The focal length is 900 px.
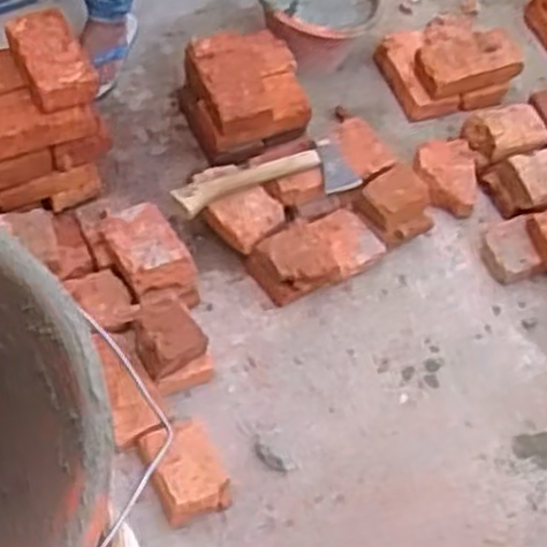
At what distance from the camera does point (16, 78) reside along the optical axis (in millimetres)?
1460

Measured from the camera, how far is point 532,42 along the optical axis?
72.41 inches

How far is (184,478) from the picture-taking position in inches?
51.30

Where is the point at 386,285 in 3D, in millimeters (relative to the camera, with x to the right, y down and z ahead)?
(191, 21, 1573)

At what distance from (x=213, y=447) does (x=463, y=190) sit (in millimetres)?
653

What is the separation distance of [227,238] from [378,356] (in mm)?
318

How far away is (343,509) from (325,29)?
0.855 meters

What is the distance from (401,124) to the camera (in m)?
1.746

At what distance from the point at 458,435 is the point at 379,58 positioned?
2.487ft

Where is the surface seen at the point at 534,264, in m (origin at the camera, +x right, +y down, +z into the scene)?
(0.437, -0.014, 1.571)

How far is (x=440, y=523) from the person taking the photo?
4.447ft

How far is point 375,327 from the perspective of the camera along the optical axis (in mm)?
1528

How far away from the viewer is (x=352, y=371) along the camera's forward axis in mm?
1481

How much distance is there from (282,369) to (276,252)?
0.191 meters

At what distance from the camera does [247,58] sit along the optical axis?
5.380ft

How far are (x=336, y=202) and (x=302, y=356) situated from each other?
278mm

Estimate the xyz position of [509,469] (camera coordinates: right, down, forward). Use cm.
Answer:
(36.0, 30.2, 141.5)

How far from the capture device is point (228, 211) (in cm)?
151.0
